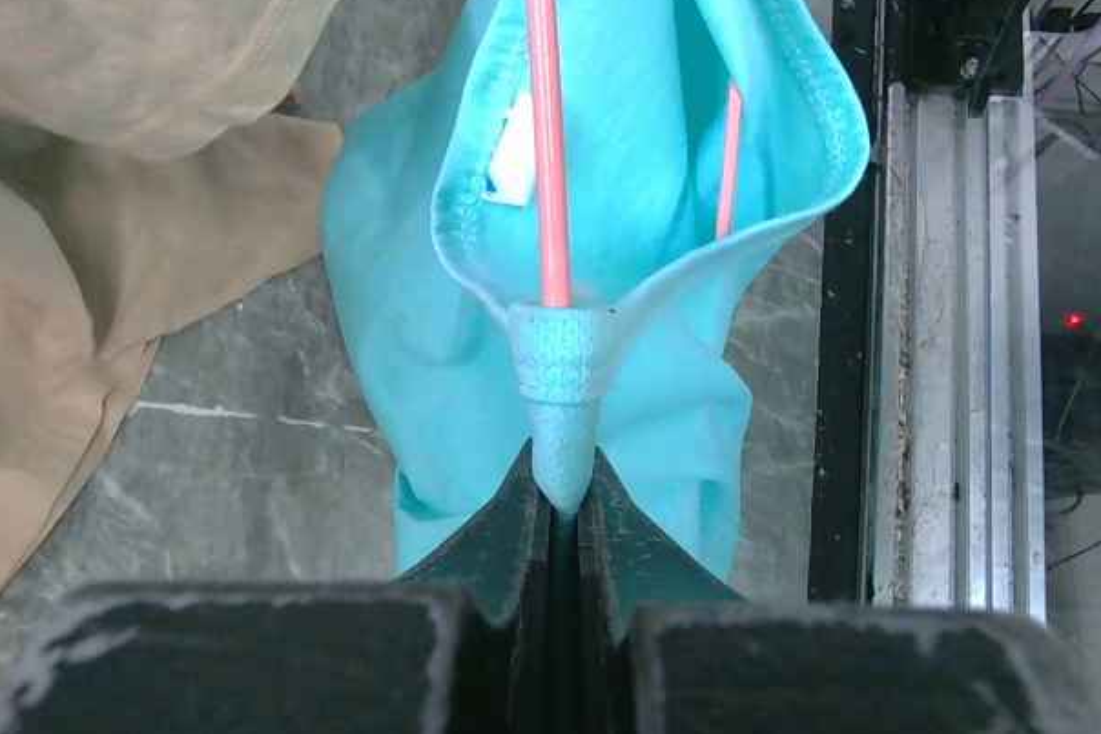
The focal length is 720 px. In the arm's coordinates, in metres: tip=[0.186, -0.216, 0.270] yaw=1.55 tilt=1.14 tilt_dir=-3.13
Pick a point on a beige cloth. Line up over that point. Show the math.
Beige cloth: at (150, 46)
Where the gripper would land: (582, 460)
Error right in the image ≈ -0.153 m
Error up in the image ≈ 0.151 m
Image right, in the arm's axes = (cos(yaw), sin(yaw)) = (cos(1.55), sin(1.55)) = (0.021, 1.000)
Image up, in the arm's axes = (-sin(yaw), cos(yaw)) = (-1.000, 0.021)
Move = error right * image right + error up * image up = -0.153 * (0.021, 1.000) + 0.151 * (-1.000, 0.021) = (-0.154, -0.150) m
Target = tip + move = (0.186, -0.216) + (-0.154, -0.150) = (0.032, -0.366) m
Length of the move = sqrt((-0.154)^2 + (-0.150)^2) = 0.215 m
Already lined up (within 0.02 m)? 0.215 >= 0.02, so no
